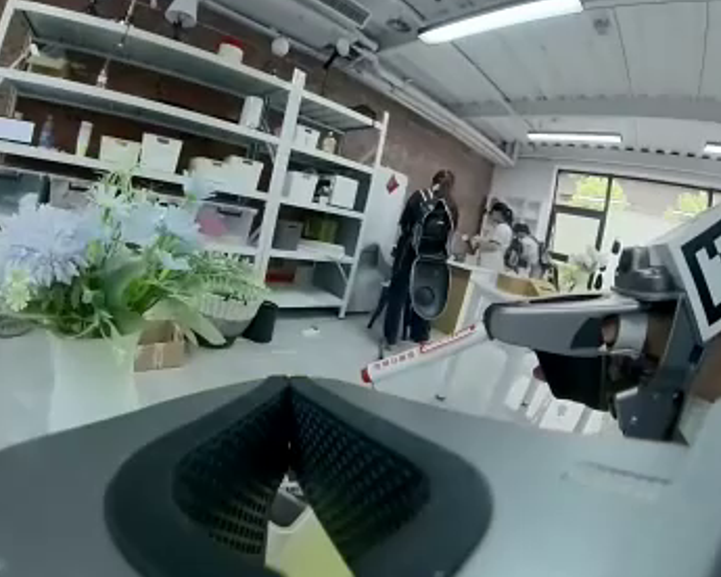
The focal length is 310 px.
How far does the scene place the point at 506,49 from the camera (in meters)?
2.439

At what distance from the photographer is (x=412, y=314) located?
275.4cm

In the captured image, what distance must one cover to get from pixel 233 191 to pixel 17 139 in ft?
4.660

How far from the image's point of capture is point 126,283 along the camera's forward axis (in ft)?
0.523

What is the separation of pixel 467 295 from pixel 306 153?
2.096 metres

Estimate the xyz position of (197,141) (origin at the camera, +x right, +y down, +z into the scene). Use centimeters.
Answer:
(-123.2, -113.2, 204.7)

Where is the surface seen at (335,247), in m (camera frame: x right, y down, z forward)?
(-0.219, -0.364, 2.847)

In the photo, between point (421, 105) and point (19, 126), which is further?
point (421, 105)

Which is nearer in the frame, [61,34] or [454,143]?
[61,34]

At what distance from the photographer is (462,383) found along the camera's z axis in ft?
7.464

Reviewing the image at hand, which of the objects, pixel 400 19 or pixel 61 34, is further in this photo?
pixel 400 19

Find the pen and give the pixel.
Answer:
[427, 356]

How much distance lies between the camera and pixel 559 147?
469.9cm

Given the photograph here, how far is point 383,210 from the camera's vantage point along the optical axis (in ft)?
9.714

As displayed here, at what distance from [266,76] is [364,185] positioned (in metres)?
1.308

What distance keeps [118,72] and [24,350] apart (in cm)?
195.0

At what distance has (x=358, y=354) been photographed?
236.8 cm

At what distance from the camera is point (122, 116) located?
1.600 meters
